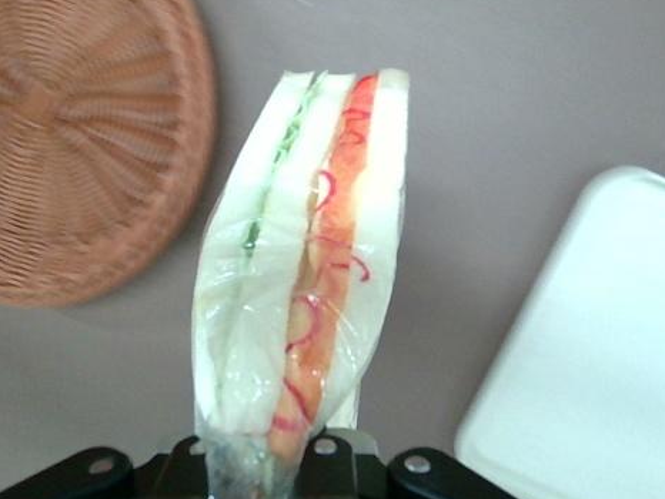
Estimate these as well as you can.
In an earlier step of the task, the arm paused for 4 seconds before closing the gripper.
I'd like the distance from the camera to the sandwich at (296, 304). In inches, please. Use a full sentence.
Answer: From the lens, the sandwich at (296, 304) is about 5.3 inches away.
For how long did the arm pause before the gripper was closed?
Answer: The arm paused for 4 seconds.
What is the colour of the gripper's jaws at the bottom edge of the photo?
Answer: Black
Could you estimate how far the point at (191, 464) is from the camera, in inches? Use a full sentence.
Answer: The camera is separated from the point at (191, 464) by 4.4 inches.
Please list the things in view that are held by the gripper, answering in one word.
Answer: Sandwich
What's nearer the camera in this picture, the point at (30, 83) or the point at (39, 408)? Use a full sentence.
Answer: The point at (30, 83) and the point at (39, 408) differ in depth, and the closer of them is the point at (30, 83).
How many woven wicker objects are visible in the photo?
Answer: There is one woven wicker object visible.
